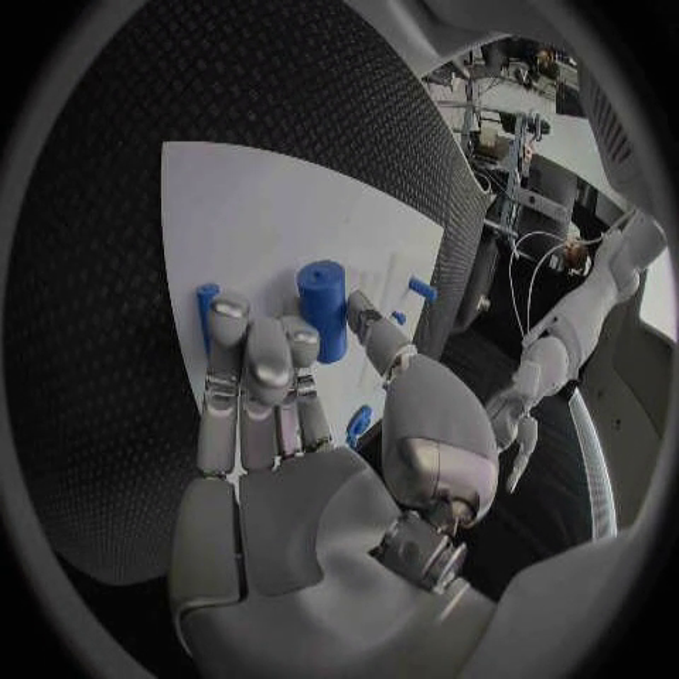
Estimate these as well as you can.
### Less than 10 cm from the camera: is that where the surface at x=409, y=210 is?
no

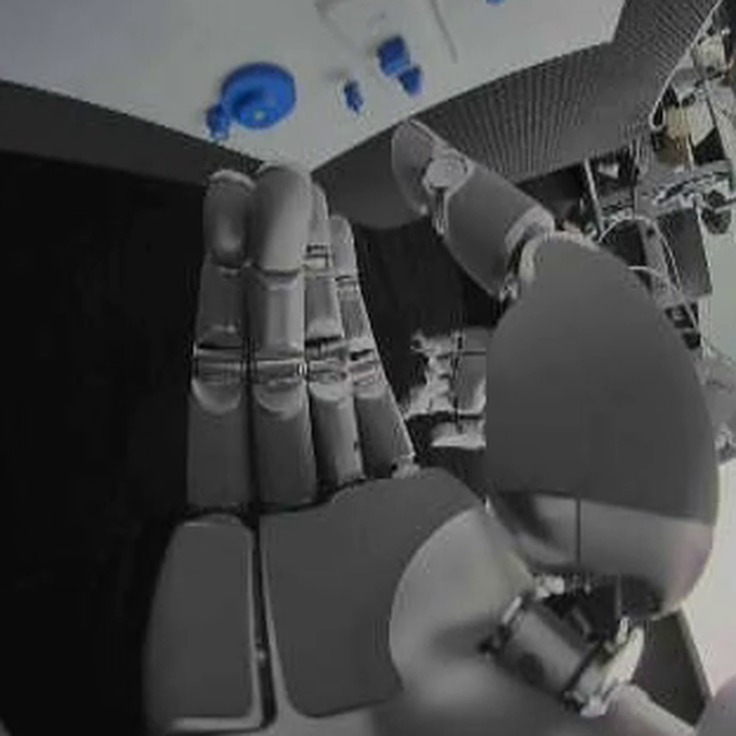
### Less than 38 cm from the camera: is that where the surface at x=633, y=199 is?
no

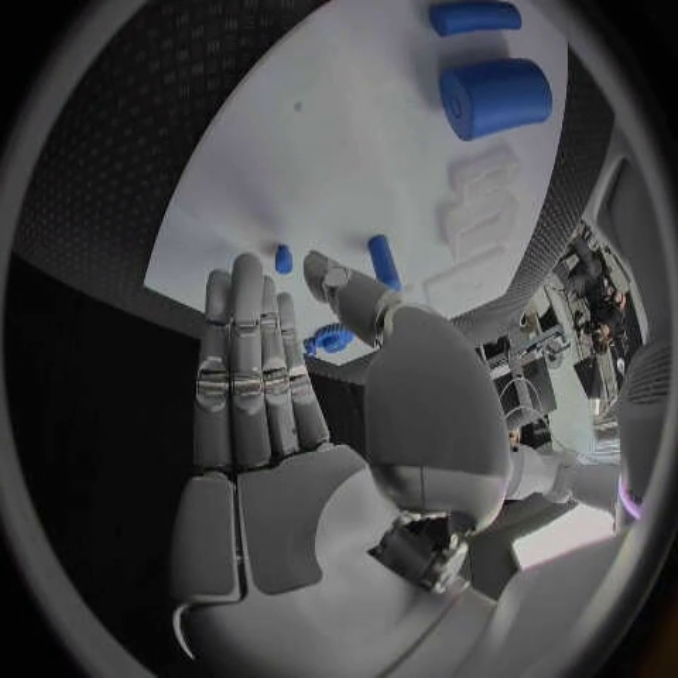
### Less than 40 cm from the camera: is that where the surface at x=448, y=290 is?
yes

